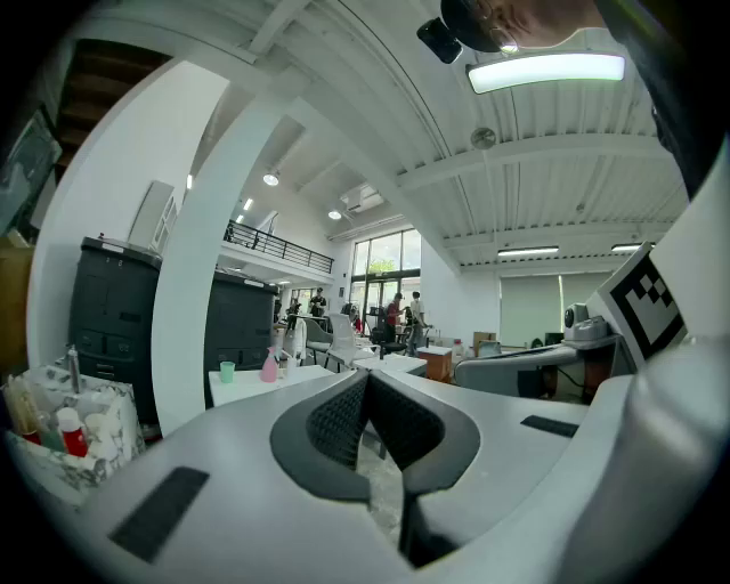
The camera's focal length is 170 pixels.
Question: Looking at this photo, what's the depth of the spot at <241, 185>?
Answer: 0.62 metres

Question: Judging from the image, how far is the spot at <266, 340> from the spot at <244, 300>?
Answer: 0.32 metres

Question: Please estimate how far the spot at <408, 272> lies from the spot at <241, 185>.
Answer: 5.79 metres

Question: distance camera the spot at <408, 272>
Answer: 6.00 metres

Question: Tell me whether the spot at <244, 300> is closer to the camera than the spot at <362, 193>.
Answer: Yes

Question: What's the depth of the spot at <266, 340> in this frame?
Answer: 1.06 metres

